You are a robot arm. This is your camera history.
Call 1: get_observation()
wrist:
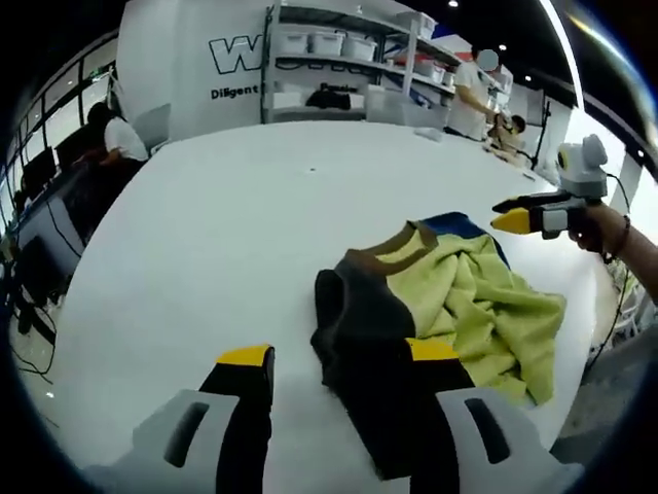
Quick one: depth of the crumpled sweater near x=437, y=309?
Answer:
164 millimetres
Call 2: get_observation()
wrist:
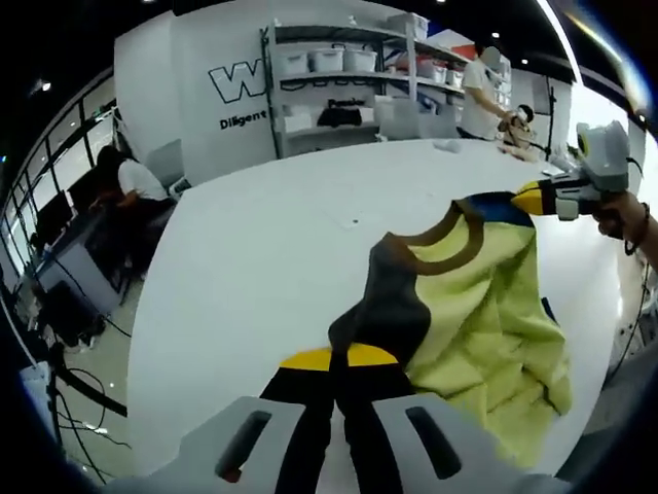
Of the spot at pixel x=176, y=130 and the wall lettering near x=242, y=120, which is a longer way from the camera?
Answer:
the wall lettering near x=242, y=120
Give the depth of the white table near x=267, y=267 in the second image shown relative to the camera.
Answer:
356 millimetres
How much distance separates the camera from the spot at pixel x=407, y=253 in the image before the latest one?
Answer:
249 millimetres
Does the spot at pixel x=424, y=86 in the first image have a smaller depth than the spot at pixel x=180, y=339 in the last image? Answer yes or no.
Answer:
no
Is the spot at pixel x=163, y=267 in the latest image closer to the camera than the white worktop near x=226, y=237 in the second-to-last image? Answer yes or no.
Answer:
no
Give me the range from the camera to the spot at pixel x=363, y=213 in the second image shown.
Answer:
465 millimetres
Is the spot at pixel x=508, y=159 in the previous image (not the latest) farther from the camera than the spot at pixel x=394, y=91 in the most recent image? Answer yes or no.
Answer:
no
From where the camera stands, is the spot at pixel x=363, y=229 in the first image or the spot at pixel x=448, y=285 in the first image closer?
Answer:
the spot at pixel x=448, y=285 in the first image
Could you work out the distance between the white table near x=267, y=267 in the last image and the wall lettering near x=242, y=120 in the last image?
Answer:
2285 millimetres
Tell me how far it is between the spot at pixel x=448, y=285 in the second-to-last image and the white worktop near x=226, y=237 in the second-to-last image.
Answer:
258 millimetres
